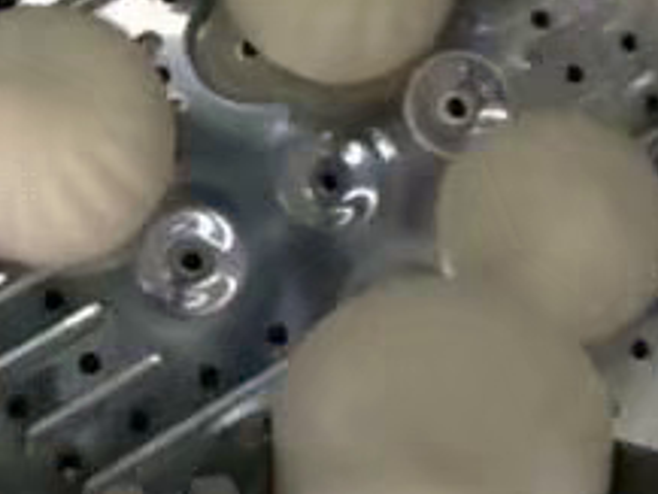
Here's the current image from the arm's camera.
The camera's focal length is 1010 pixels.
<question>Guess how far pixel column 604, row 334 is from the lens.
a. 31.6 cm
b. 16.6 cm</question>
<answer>a. 31.6 cm</answer>
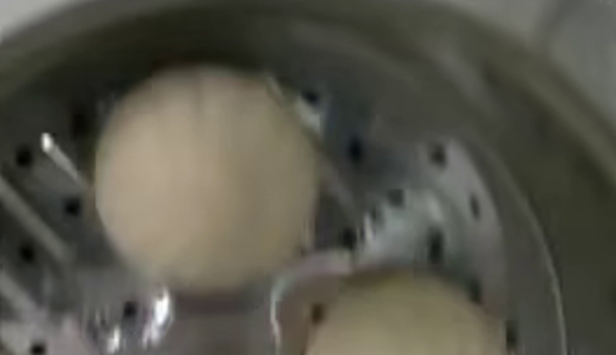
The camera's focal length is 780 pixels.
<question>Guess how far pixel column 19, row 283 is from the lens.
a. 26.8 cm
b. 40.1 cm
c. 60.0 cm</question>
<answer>a. 26.8 cm</answer>
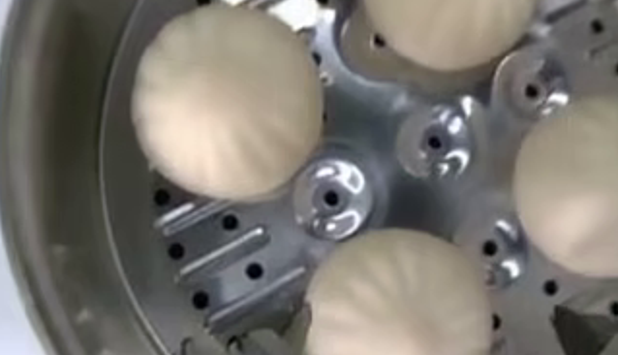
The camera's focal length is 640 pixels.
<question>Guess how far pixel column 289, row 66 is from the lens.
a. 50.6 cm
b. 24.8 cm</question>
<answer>b. 24.8 cm</answer>
